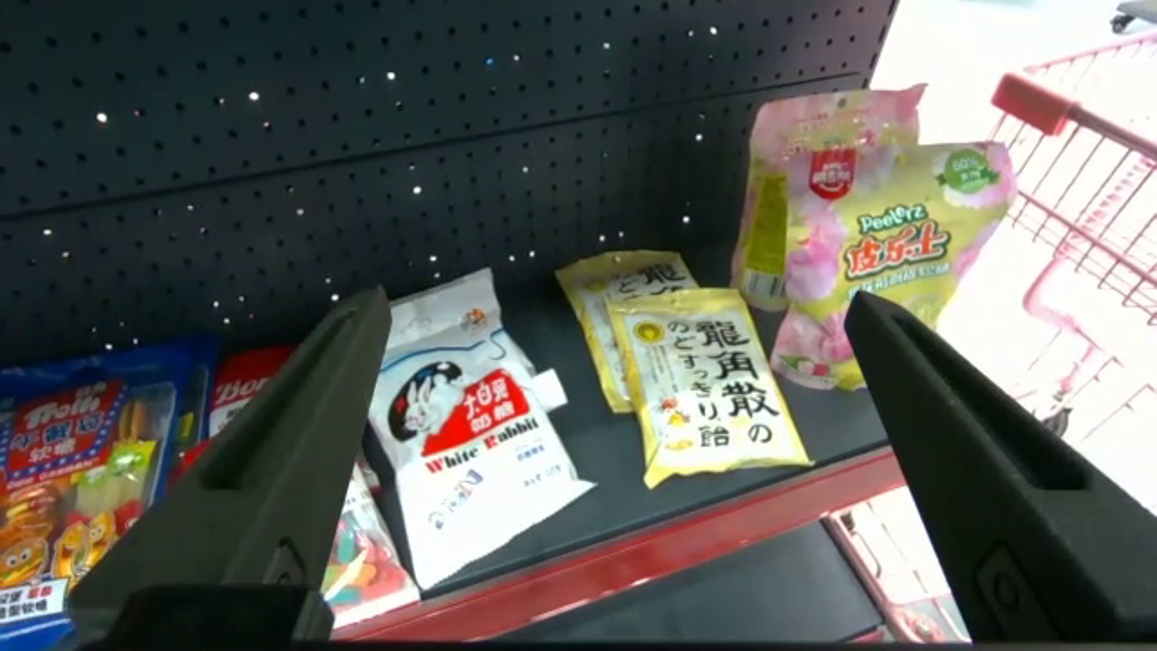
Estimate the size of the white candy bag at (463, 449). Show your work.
Physical size ≈ 21.5 cm
Endpoints: (394, 303), (507, 540)
Apparent size = sqrt((507 - 394)^2 + (540 - 303)^2) = 263 px
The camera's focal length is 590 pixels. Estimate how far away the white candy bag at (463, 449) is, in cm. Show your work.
Distance from the camera = focal length * physical size / apparent size = 590 * 21.5 / 263 = 48.2 cm
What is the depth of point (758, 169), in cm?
48.3
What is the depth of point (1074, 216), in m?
0.47
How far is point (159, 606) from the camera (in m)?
0.06
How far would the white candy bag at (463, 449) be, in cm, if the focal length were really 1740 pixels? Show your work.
Distance from the camera = focal length * physical size / apparent size = 1740 * 21.5 / 263 = 142.2 cm
